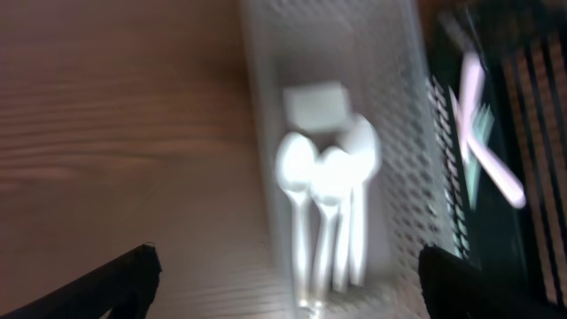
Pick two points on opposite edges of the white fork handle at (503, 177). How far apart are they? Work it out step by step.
Physical size ≈ 8.4 cm
Edge pixels: (473, 137), (524, 205)
Size in pixels = √((524 - 473)² + (205 - 137)²) = 85 px
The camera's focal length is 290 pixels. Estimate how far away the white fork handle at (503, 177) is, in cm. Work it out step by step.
Depth = focal length × physical size / size in pixels = 290 × 8.4 / 85 = 28.7 cm
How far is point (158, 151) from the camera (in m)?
0.28
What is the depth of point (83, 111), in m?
0.28
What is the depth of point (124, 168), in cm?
28.1
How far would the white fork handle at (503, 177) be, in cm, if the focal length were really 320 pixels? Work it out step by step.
Depth = focal length × physical size / size in pixels = 320 × 8.4 / 85 = 31.6 cm
